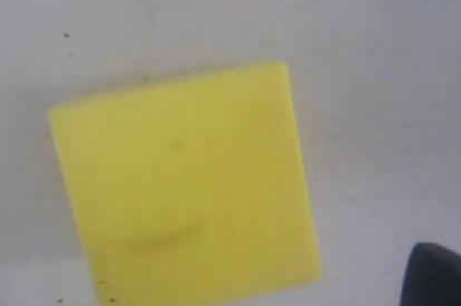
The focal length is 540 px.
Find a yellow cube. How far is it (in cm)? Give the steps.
Position in the image: (185, 175)
Edges: (76, 218), (302, 169)
Apparent span = √((302 - 76)² + (218 - 169)²) = 231 px
Real span ≈ 5.8 cm
Depth = focal length · real span / apparent span = 540 · 5.8 / 231 = 13.6 cm
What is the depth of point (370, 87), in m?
0.20
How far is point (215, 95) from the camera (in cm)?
13.1
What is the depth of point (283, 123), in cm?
13.4
